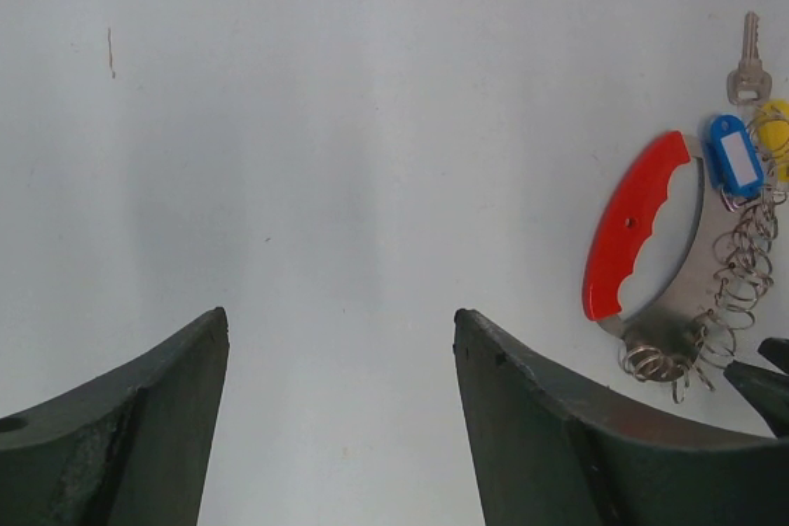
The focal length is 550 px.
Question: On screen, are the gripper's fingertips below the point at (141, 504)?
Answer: No.

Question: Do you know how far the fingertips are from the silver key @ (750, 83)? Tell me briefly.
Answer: Distance from the fingertips to the silver key @ (750, 83): 12.3 inches.

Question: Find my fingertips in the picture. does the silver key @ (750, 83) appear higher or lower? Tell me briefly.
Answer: The silver key @ (750, 83) is higher in the picture.

